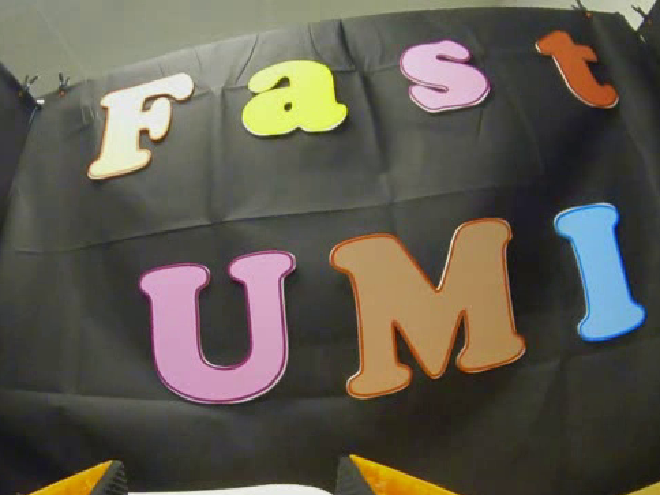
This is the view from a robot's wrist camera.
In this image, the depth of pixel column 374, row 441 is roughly 65 centimeters.
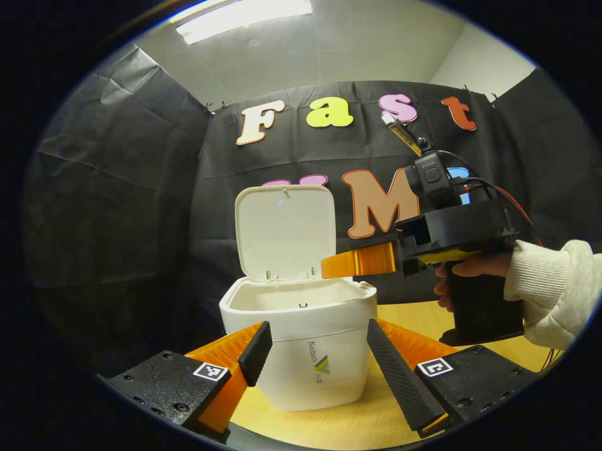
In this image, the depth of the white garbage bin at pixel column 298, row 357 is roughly 19 centimeters.
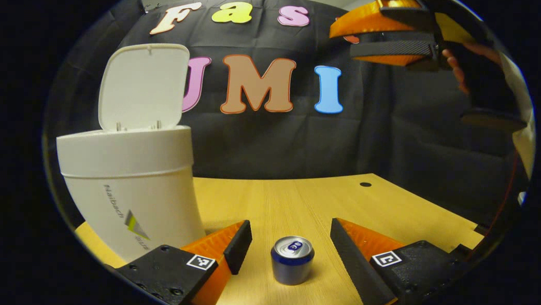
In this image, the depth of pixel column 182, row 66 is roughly 24 centimeters.
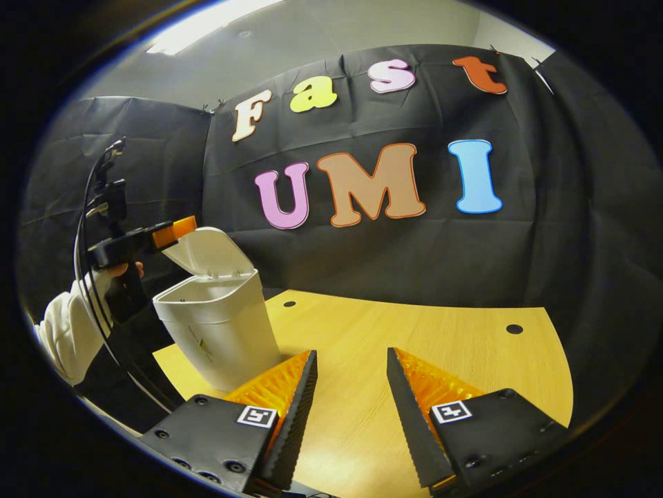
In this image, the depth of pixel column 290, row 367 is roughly 12 centimeters.
